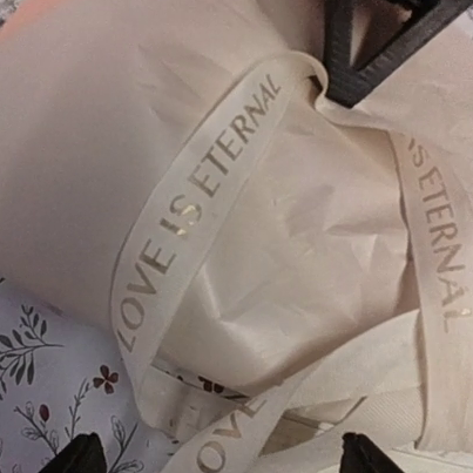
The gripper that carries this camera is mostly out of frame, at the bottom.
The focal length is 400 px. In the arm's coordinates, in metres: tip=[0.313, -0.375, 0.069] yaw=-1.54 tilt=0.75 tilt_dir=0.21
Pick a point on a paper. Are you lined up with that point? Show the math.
Paper: pixel (47, 166)
Where the gripper would land if it went straight down: (228, 446)
Offset right in the picture: about -0.059 m
Offset up in the picture: about 0.087 m
Picture right, in the arm's axes = (cos(yaw), sin(yaw)) = (cos(-1.54), sin(-1.54)) = (0.031, -1.000)
Picture up, in the arm's axes = (-sin(yaw), cos(yaw)) = (1.000, 0.031)
Move = offset right * picture right + offset up * picture up = -0.059 * (0.031, -1.000) + 0.087 * (1.000, 0.031) = (0.085, 0.062) m
Goal = tip + move = (0.313, -0.375) + (0.085, 0.062) = (0.398, -0.313) m
Distance to move = sqrt(0.085^2 + 0.062^2) = 0.105 m
Lined up (within 0.02 m)? 0.105 >= 0.02, so no
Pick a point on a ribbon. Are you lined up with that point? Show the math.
Ribbon: pixel (188, 213)
Where the gripper would land if it went straight down: (228, 446)
Offset right in the picture: about -0.012 m
Offset up in the picture: about 0.069 m
Picture right, in the arm's axes = (cos(yaw), sin(yaw)) = (cos(-1.54), sin(-1.54)) = (0.031, -1.000)
Picture up, in the arm's axes = (-sin(yaw), cos(yaw)) = (1.000, 0.031)
Move = offset right * picture right + offset up * picture up = -0.012 * (0.031, -1.000) + 0.069 * (1.000, 0.031) = (0.069, 0.014) m
Goal = tip + move = (0.313, -0.375) + (0.069, 0.014) = (0.382, -0.361) m
Distance to move = sqrt(0.069^2 + 0.014^2) = 0.070 m
Lined up (within 0.02 m)? 0.070 >= 0.02, so no
